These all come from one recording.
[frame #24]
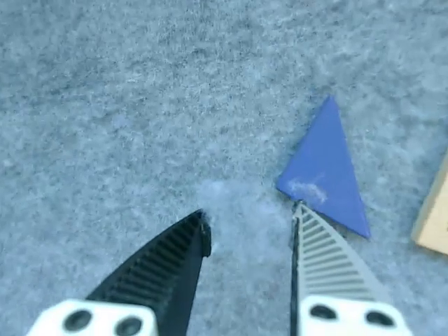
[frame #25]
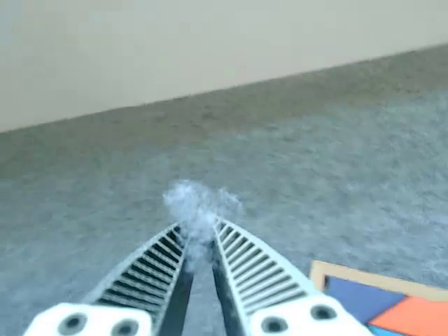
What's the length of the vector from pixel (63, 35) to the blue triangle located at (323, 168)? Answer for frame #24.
~5.7 inches
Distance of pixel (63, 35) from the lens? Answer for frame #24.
~6.3 inches
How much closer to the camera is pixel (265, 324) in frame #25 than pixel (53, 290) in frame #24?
4.3 inches
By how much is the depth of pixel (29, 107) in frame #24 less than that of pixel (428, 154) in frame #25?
4.8 inches
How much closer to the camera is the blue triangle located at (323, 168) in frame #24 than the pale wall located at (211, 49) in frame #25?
10.4 inches
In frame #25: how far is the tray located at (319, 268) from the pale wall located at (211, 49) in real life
~11.8 inches
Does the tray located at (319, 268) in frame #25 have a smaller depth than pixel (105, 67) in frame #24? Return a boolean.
false
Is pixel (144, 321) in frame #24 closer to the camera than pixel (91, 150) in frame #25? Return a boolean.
true
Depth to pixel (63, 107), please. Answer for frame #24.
~6.5 inches
